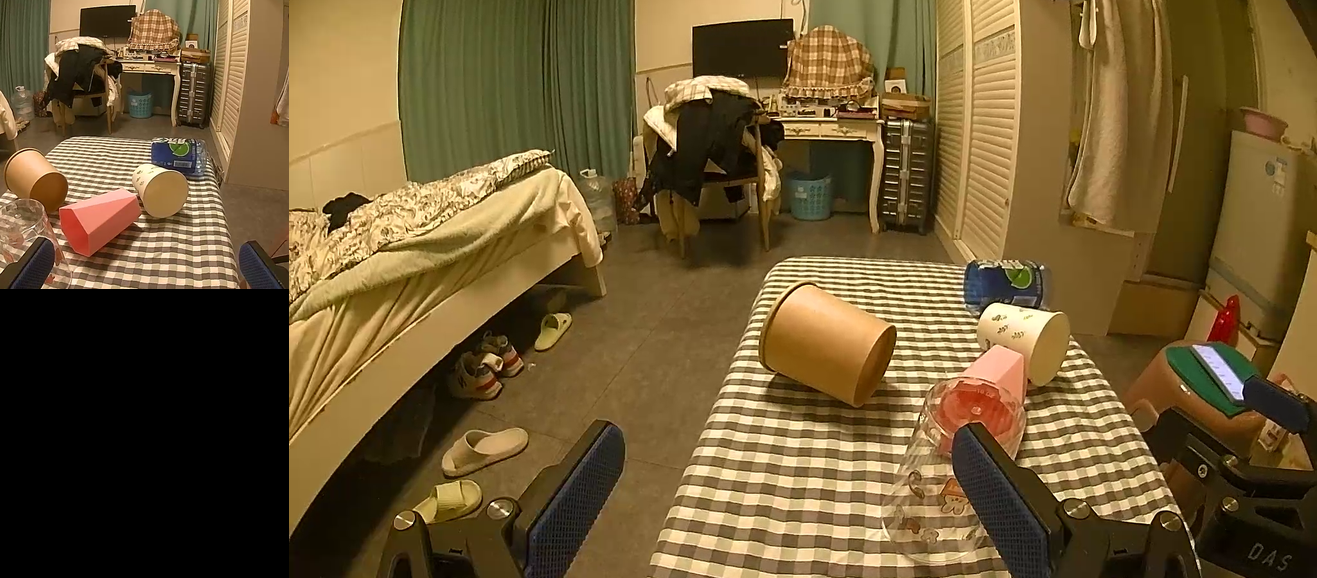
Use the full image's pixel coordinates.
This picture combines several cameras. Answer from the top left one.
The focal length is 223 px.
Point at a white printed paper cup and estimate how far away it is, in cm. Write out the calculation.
Position in the image: (161, 190)
Edge pixels: (150, 216), (165, 168)
Apparent span = sqrt((165 - 150)**2 + (216 - 168)**2) = 50 px
True span ~ 6.9 cm
Distance = focal length * true span / apparent span = 223 * 6.9 / 50 = 30.8 cm
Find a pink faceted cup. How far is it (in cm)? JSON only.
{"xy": [99, 221], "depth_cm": 23.9}
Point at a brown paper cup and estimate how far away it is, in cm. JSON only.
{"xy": [37, 179], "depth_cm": 27.7}
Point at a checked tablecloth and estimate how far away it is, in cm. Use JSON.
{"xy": [148, 276], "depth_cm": 23.0}
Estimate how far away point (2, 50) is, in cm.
252.8
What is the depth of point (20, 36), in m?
2.47
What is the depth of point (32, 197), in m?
0.28
